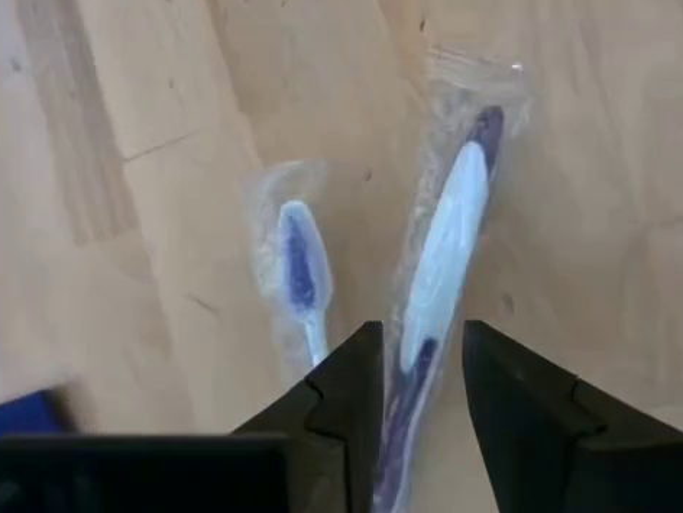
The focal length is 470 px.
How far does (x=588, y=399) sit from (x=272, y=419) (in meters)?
0.045

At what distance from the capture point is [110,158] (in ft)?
0.503

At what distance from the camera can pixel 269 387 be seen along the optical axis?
0.456ft

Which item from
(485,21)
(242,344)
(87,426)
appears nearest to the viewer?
(485,21)

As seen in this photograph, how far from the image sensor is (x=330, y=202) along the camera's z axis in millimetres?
130

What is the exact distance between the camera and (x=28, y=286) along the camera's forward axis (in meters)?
0.167

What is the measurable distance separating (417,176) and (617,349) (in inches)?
2.59

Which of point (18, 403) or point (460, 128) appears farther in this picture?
point (18, 403)

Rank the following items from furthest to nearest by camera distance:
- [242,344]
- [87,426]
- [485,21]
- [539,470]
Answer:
[87,426] → [242,344] → [485,21] → [539,470]

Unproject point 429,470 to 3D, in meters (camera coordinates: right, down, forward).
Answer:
(0.024, 0.058, 0.125)

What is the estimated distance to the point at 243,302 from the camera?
14.0cm

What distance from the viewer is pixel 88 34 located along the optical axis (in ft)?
0.505

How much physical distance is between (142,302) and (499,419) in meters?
0.117

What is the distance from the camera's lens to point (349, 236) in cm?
12.9

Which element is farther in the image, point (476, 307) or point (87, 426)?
point (87, 426)

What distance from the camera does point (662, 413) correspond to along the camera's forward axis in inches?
4.17

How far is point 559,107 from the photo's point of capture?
0.362 ft

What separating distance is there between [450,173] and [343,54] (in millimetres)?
45

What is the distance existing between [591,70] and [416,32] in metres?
0.045

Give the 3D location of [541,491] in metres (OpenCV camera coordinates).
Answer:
(0.029, 0.034, 0.064)

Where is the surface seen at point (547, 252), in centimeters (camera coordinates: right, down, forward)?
(5.1, -0.1, 11.3)

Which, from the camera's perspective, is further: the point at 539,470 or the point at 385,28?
the point at 385,28
